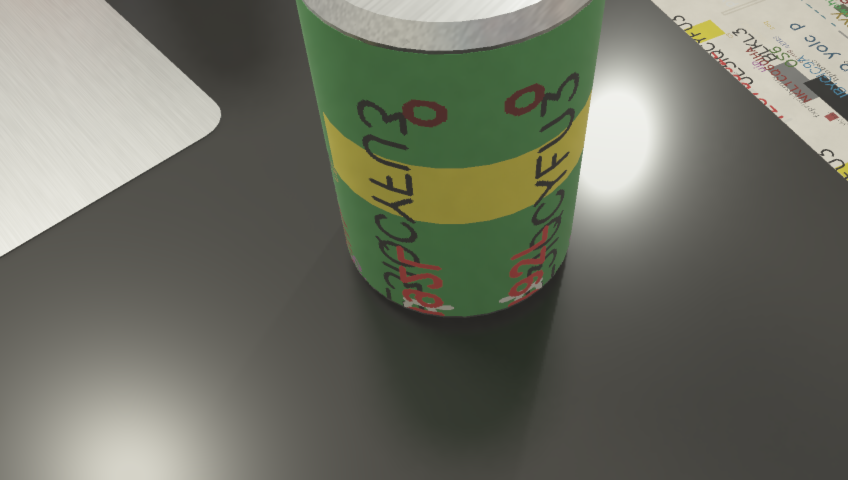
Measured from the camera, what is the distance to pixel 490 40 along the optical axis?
0.167 m

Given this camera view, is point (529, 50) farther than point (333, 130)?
No

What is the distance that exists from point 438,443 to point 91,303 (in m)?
0.122

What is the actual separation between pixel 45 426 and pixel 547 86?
0.564 feet

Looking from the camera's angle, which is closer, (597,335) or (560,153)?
(560,153)

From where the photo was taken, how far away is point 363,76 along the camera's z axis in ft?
0.589

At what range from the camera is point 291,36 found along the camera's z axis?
13.39 inches

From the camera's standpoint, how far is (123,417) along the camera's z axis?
9.35 inches

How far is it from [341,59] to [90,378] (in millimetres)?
133

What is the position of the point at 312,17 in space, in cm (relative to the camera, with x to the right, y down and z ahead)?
(-2.4, -4.9, 17.9)

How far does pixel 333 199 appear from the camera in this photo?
284mm

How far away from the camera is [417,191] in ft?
0.667

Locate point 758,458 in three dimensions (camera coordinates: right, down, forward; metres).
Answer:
(0.090, 0.059, 0.220)

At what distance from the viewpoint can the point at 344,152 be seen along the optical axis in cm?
20.9

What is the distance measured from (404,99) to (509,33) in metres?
0.027

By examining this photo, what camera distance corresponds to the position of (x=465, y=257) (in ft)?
0.731

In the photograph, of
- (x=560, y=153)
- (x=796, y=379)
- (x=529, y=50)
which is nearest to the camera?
(x=529, y=50)

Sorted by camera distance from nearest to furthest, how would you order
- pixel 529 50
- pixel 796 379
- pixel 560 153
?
pixel 529 50
pixel 560 153
pixel 796 379

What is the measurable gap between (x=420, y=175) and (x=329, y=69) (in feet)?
0.109

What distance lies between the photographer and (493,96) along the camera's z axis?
178 mm

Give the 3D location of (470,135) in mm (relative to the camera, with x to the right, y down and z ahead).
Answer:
(11, -24, 186)

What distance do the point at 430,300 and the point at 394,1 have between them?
3.87 inches

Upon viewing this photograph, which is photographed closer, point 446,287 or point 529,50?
point 529,50
